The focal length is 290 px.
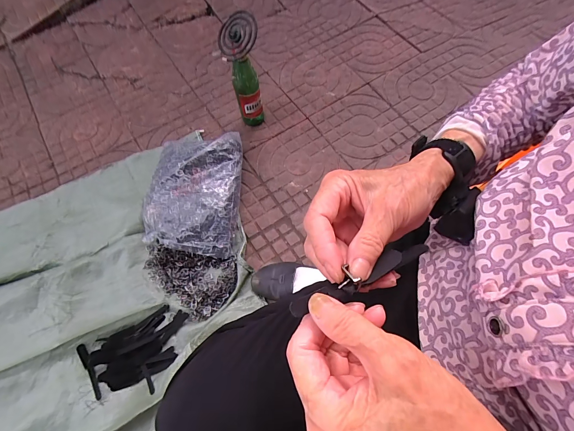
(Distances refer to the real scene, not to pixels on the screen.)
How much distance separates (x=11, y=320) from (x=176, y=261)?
15.18 inches

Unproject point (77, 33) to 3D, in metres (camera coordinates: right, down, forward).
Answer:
(-0.768, -0.667, 1.052)

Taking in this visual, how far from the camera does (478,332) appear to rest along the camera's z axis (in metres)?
0.213

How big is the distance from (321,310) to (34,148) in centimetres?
107.3

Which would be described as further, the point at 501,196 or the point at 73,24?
the point at 73,24

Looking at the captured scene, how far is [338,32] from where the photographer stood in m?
1.069

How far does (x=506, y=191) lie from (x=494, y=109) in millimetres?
123

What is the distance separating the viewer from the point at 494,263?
208mm

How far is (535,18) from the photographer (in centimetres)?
117.5

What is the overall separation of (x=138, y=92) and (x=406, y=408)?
1083 mm

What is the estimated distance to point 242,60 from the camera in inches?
27.40

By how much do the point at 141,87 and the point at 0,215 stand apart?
53.9 centimetres

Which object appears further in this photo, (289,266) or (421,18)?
(421,18)

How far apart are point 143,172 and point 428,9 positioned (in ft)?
4.115

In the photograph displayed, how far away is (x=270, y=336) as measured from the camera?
0.305 m

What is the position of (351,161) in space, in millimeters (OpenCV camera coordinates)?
(193, -160, 858)

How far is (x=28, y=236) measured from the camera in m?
0.734

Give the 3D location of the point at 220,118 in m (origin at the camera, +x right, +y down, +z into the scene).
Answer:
(-0.213, -0.310, 0.918)

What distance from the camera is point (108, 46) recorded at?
1004 millimetres

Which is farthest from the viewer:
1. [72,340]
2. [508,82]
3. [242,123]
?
[242,123]

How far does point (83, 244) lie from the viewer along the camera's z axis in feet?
2.423

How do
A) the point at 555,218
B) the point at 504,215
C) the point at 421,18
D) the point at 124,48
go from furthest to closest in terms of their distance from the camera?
the point at 421,18
the point at 124,48
the point at 504,215
the point at 555,218
